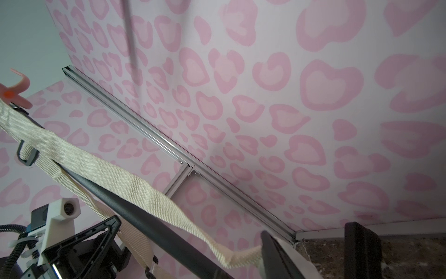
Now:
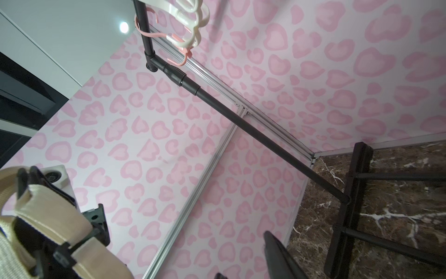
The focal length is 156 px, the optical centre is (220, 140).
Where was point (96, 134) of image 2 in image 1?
out of view
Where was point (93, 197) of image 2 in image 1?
out of view
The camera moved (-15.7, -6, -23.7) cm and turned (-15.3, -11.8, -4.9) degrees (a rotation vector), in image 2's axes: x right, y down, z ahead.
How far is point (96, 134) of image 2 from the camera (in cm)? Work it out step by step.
In image 1: out of view, so can't triangulate
Depth by eye ≈ 58.4 cm
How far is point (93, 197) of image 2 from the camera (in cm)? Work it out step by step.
In image 1: out of view, so can't triangulate
Depth by eye ≈ 54.8 cm
